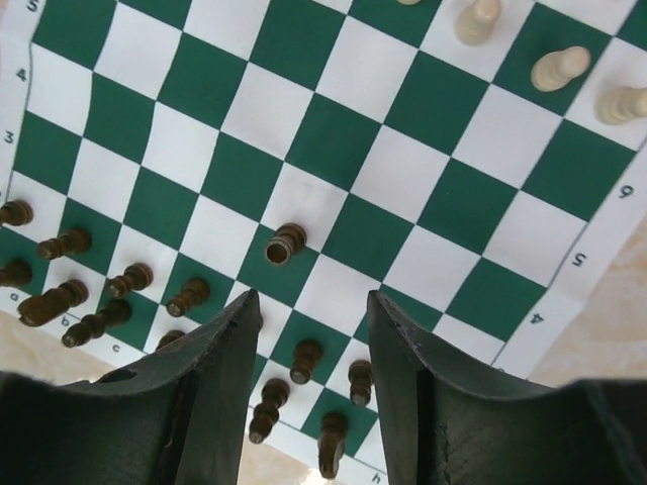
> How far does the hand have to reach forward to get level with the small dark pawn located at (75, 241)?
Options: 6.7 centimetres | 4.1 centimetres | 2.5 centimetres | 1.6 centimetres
6.7 centimetres
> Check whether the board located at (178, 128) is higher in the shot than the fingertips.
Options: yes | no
yes
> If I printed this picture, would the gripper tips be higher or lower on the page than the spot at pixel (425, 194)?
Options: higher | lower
lower
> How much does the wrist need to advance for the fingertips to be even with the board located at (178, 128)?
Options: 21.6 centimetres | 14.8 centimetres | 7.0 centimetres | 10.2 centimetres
10.2 centimetres
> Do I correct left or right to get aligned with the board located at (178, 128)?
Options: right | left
left
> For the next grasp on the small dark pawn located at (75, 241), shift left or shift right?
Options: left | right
left
